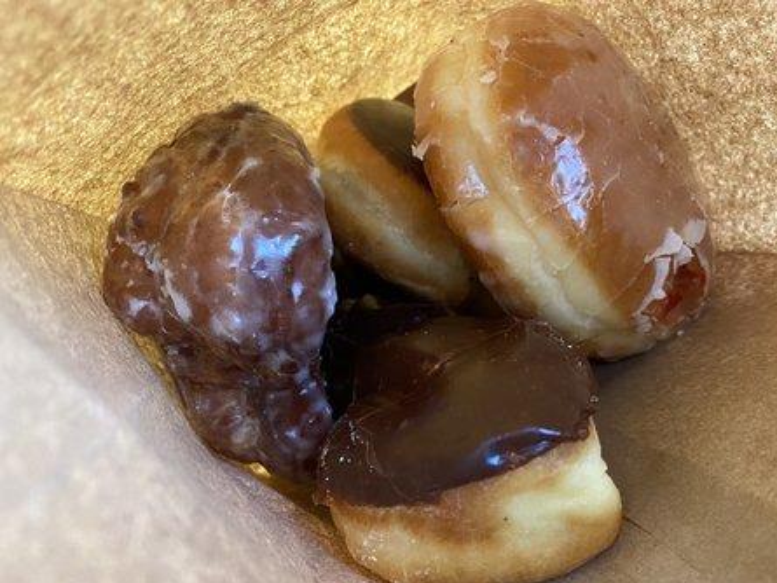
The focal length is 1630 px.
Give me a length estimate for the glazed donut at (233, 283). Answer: about 0.098 metres
